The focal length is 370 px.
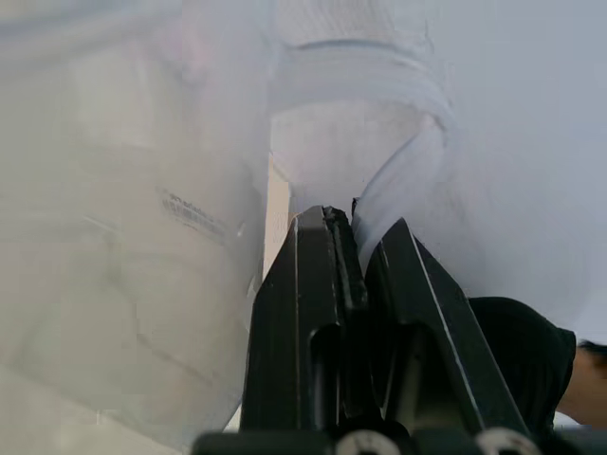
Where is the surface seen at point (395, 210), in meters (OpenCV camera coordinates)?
(0.017, -0.002, 0.069)

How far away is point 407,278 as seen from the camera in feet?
0.193

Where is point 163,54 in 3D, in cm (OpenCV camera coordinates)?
(-5.7, -7.0, 15.2)

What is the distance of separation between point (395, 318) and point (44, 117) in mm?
161

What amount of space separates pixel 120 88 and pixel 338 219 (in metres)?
0.129

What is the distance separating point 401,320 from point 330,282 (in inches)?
0.48

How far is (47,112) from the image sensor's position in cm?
14.9

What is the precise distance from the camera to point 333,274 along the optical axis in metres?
0.060

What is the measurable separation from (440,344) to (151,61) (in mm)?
155

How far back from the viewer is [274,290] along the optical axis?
6.0cm

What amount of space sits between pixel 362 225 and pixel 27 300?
140mm

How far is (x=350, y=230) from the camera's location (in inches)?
2.72

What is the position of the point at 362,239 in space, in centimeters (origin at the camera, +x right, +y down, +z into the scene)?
(1.1, 0.3, 6.6)

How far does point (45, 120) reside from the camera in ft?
0.485

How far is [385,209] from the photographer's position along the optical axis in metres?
0.069

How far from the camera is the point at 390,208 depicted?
2.73 inches

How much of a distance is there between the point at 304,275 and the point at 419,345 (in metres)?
0.020

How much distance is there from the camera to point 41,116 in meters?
0.148
